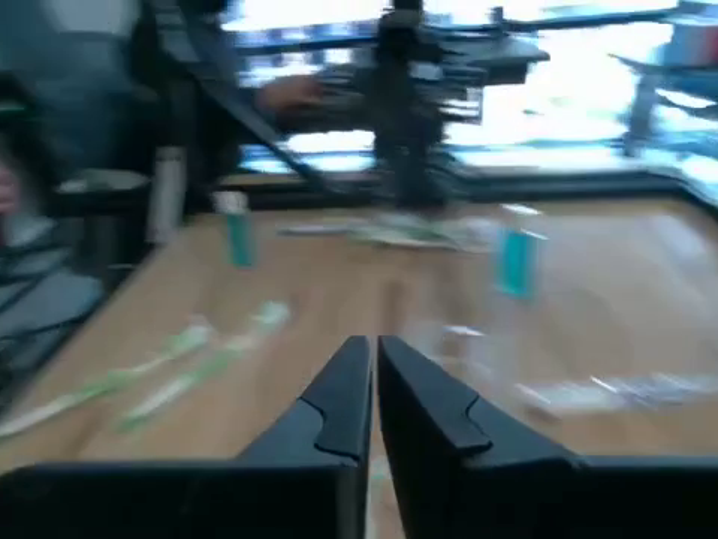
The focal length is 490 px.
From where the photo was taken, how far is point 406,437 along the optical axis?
8.1 centimetres

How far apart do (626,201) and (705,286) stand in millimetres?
212

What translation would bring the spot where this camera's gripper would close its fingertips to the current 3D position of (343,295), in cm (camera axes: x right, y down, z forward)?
(-2.2, 0.9, 40.4)

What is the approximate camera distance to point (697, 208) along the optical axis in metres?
0.639

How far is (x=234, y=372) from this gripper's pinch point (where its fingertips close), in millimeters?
336

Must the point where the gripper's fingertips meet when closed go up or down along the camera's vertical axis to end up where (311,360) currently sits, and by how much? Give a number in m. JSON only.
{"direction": "down", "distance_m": 0.061}

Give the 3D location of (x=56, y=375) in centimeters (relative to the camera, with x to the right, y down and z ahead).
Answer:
(-27.6, 9.6, 42.5)

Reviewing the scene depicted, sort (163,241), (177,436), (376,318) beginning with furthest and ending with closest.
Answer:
(163,241), (376,318), (177,436)

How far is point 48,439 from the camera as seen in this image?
1.178ft

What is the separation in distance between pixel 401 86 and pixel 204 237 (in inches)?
13.07

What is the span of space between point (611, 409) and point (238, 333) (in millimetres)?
319

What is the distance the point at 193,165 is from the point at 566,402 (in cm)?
59.9

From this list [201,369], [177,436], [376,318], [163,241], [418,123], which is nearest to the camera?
[177,436]

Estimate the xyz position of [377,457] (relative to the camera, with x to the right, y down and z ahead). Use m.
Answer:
(0.013, 0.129, 0.335)

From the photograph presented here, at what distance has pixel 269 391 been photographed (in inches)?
15.59

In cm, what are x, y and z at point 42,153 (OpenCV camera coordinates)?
(-51.5, -18.9, 75.6)

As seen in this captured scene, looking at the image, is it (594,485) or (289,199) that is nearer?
(594,485)

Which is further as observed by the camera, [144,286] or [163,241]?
[163,241]

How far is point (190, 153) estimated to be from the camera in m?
0.717

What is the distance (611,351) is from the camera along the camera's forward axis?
0.417 meters

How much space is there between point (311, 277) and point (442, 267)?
147mm

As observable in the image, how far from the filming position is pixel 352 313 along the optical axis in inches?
19.12

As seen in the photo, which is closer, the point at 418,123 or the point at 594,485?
the point at 594,485

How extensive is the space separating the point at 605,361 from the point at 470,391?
380 millimetres

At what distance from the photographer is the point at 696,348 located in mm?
413

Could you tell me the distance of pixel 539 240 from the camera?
0.591 m

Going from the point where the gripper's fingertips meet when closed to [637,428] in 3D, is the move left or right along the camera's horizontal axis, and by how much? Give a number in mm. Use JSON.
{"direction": "right", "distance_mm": 188}
